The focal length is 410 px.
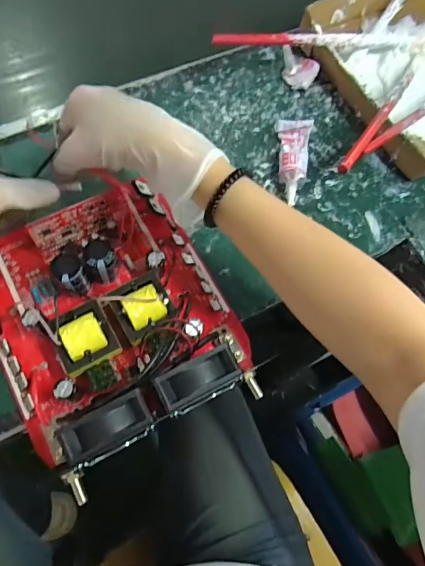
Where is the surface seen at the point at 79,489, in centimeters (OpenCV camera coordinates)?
(-9.6, 14.9, 29.5)

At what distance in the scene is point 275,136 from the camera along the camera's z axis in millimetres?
424

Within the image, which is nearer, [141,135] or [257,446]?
[141,135]

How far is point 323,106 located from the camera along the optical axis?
0.442 meters

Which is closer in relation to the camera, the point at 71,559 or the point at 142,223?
the point at 142,223

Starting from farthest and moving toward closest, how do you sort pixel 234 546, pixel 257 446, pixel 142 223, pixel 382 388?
pixel 257 446 > pixel 234 546 > pixel 142 223 > pixel 382 388

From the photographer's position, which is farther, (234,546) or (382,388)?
(234,546)

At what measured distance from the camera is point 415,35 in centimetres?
45.3

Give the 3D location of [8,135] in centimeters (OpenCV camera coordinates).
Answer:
(-19.7, -14.2, 39.6)

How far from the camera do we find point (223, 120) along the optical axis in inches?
16.83

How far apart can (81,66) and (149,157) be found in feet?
2.957

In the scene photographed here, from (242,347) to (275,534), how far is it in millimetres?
262

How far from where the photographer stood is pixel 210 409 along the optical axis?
1.707ft

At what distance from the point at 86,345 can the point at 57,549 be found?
353 mm

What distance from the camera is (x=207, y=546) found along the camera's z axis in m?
0.455

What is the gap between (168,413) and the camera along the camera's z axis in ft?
0.889

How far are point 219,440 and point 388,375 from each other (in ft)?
0.999

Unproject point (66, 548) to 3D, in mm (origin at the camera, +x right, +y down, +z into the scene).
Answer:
(-179, 324, 499)

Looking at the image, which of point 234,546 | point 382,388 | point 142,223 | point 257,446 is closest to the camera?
point 382,388

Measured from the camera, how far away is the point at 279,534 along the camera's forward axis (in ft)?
1.537

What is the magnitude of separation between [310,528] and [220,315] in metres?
0.384

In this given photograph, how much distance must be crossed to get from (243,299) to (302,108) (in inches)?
8.73

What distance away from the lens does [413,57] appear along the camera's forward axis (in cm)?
46.3
